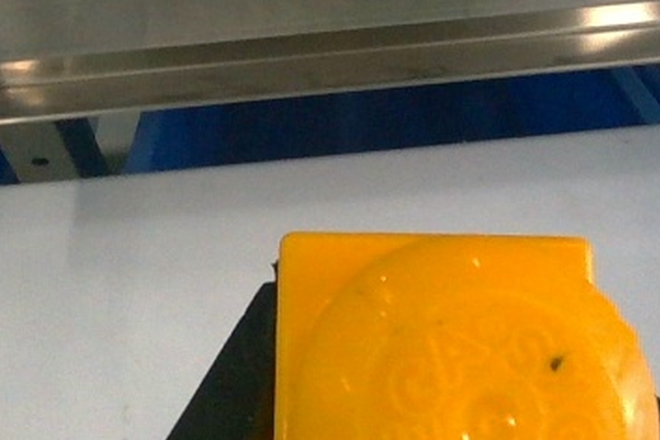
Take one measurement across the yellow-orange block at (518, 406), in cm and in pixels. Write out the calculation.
Actual size: about 3.3 cm
Endpoints: (278, 406), (657, 406)
Size in pixels = 657 - 278 = 379 px
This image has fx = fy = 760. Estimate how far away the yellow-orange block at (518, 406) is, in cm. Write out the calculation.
Distance = focal length * actual size / size in pixels = 760 * 3.3 / 379 = 6.6 cm
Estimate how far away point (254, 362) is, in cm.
7.3
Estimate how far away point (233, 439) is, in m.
0.07
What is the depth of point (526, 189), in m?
0.39
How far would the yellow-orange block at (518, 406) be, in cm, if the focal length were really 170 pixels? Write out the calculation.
Distance = focal length * actual size / size in pixels = 170 * 3.3 / 379 = 1.5 cm
